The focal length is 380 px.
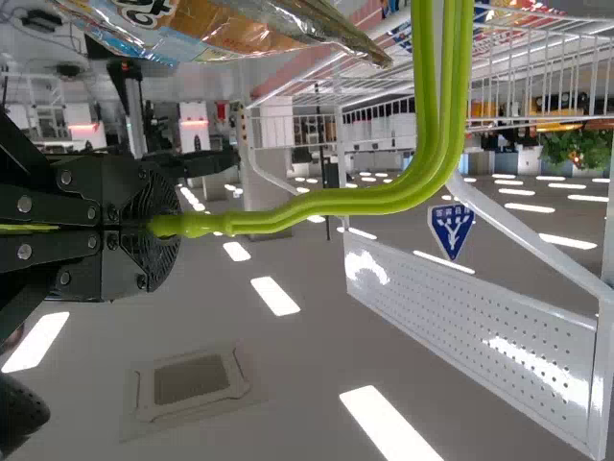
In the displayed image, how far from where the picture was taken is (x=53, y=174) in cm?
12.8

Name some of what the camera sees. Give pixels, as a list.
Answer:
- handles (336, 201)
